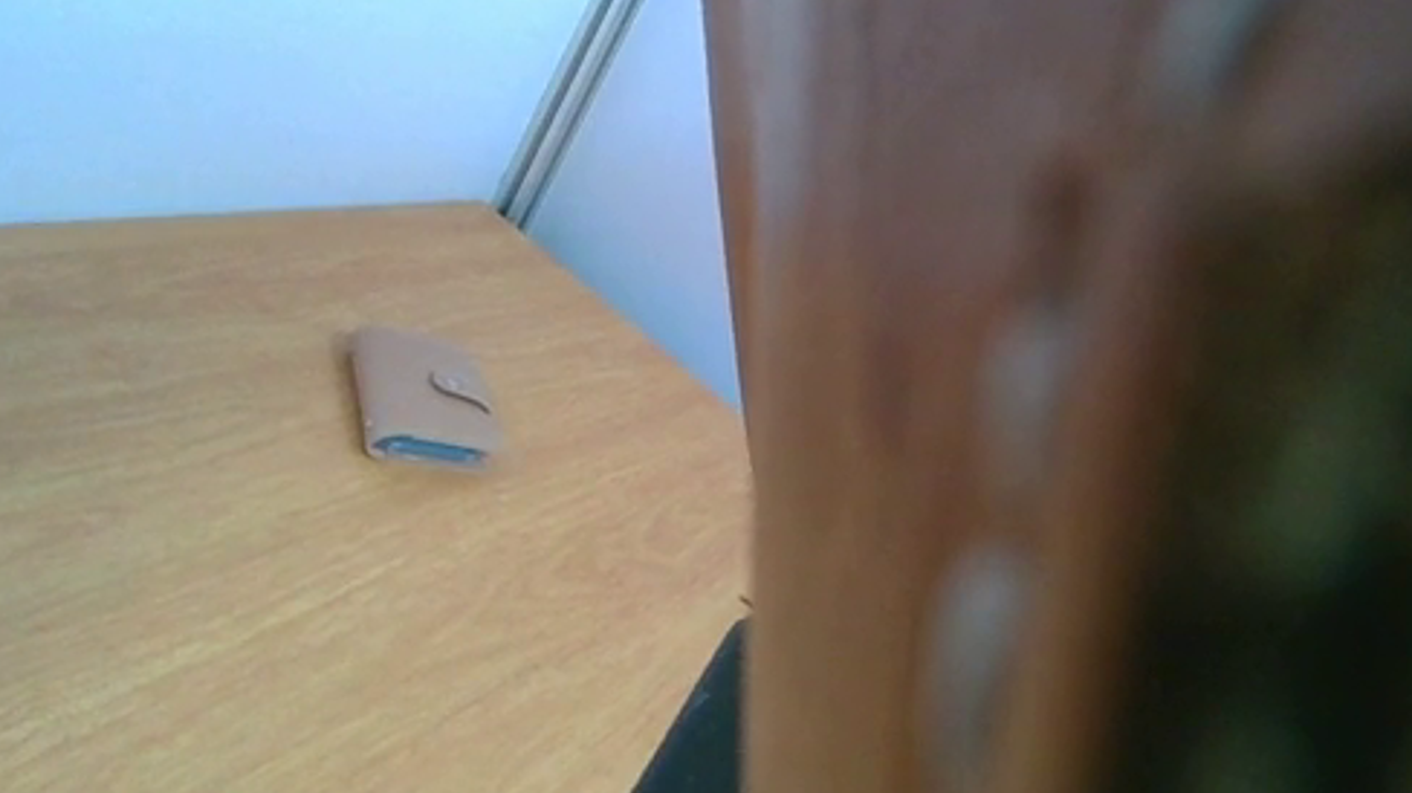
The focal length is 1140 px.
The width of the small taupe wallet is 7.8 centimetres.
The small taupe wallet sits 66.4 centimetres from the camera.
